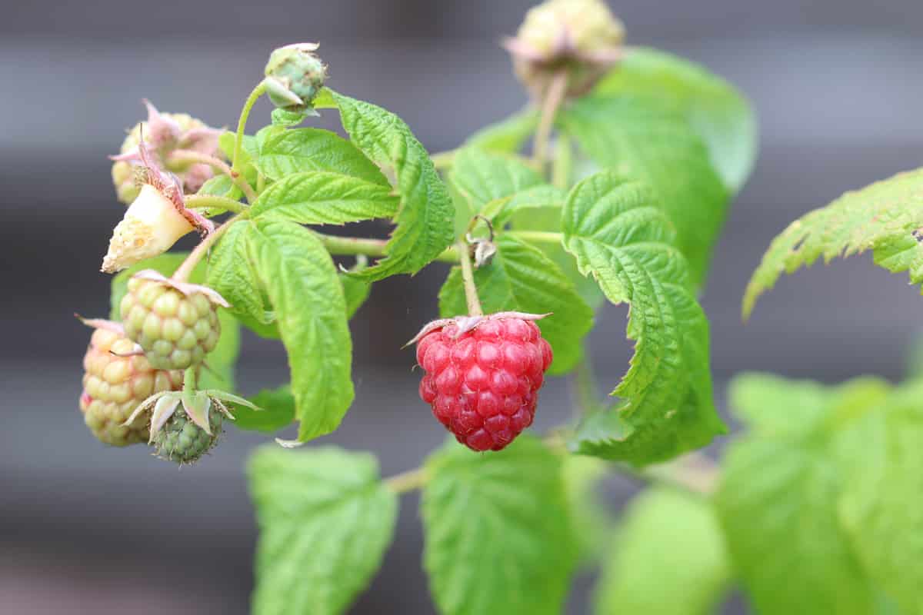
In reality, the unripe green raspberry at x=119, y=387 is 1.5 cm wide.
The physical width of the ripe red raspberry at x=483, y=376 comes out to 2.0 cm.
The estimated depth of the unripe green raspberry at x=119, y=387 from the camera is 22.3 cm.
